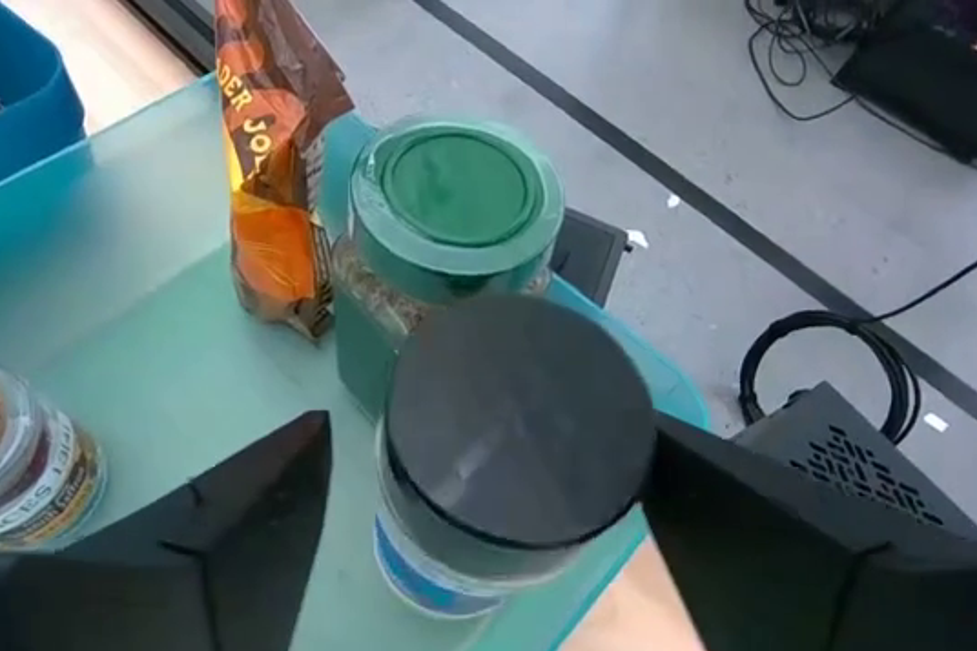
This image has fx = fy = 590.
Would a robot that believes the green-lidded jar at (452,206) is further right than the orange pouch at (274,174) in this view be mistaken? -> no
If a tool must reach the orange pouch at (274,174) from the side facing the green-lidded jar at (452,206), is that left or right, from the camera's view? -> right
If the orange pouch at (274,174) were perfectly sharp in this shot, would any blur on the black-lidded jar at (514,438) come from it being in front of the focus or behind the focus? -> in front of the focus
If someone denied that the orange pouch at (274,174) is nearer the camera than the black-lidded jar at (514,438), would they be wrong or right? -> right
